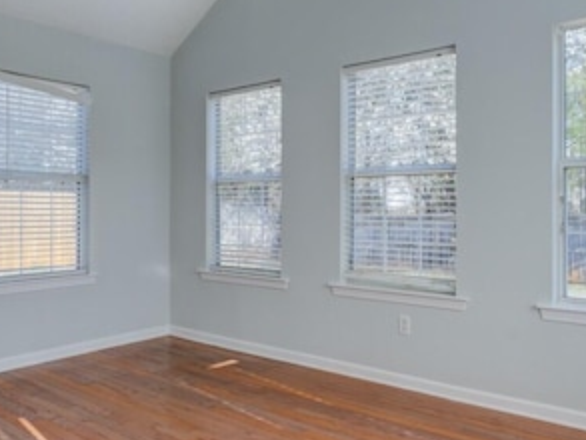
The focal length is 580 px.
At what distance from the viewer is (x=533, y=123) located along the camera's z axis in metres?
3.52

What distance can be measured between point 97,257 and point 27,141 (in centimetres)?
113

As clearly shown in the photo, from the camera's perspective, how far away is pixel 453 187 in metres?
3.89

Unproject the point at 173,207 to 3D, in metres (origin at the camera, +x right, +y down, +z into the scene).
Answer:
(-1.16, -0.13, 5.41)

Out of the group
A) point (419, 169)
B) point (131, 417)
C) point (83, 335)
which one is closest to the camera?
point (131, 417)

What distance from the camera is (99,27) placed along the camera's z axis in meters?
4.59

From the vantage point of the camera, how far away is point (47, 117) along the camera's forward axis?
175 inches

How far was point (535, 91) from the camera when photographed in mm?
3500

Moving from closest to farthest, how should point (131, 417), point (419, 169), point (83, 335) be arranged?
point (131, 417) → point (419, 169) → point (83, 335)

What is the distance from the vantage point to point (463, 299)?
12.4ft

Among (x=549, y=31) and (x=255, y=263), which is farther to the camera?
(x=255, y=263)

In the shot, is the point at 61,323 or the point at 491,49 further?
the point at 61,323

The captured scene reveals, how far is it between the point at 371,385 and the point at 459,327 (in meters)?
0.75

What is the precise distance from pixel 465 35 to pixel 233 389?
2.73 meters

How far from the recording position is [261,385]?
4035 mm

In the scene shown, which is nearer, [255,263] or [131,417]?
[131,417]

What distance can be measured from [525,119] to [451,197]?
655 millimetres

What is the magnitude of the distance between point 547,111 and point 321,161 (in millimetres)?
1559

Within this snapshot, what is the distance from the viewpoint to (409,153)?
13.3ft

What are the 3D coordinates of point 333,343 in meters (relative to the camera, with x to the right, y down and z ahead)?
(0.27, 0.91, 4.39)

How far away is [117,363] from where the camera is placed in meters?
4.45

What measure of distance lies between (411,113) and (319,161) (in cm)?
76

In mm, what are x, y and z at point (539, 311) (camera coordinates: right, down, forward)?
(1390, 519, 3541)
